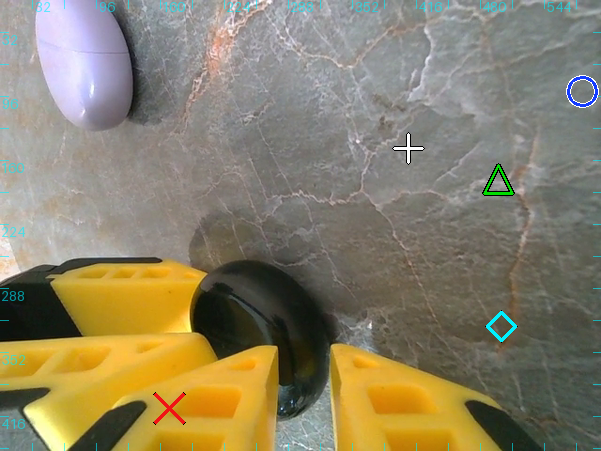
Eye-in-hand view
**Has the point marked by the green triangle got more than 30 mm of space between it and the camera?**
yes

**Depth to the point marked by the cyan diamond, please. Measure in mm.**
Roughly 71 mm from the viewpoint.

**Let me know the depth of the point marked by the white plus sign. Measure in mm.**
Close to 74 mm.

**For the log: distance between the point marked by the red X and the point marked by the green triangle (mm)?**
Looks like 69 mm.

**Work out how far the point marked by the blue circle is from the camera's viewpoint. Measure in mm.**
53 mm.

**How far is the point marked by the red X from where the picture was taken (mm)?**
I'd estimate 61 mm.

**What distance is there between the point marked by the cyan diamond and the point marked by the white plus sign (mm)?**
Close to 39 mm.

